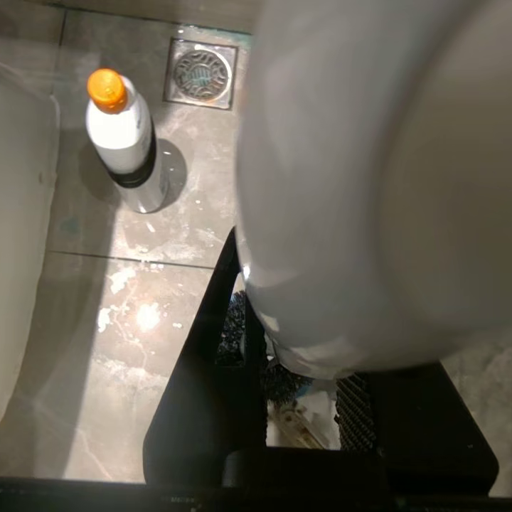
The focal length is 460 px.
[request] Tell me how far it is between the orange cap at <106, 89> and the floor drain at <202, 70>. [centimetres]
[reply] approximately 32.7 cm
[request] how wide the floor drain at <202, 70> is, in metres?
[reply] approximately 0.099 m
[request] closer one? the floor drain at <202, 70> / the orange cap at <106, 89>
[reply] the orange cap
